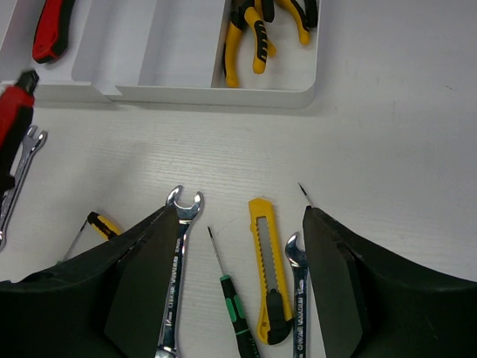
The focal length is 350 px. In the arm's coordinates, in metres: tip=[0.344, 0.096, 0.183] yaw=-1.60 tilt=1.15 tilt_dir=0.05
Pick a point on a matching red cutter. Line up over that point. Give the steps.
Matching red cutter: pixel (57, 11)
Spot straight below the gripper: (275, 243)
Error right in the image ~ -0.258 m
Error up in the image ~ 0.281 m
Image right, in the arm's axes = (cos(yaw), sin(yaw)) = (cos(-1.60), sin(-1.60)) = (-0.029, -1.000)
Image up, in the arm's axes = (-sin(yaw), cos(yaw)) = (1.000, -0.029)
Move = error right * image right + error up * image up = -0.258 * (-0.029, -1.000) + 0.281 * (1.000, -0.029) = (0.288, 0.250) m
Target = tip + move = (0.344, 0.096) + (0.288, 0.250) = (0.632, 0.346) m
Length of the move = sqrt(0.288**2 + 0.250**2) = 0.381 m
Lined up before the move (within 0.02 m)? 0.381 >= 0.02, so no
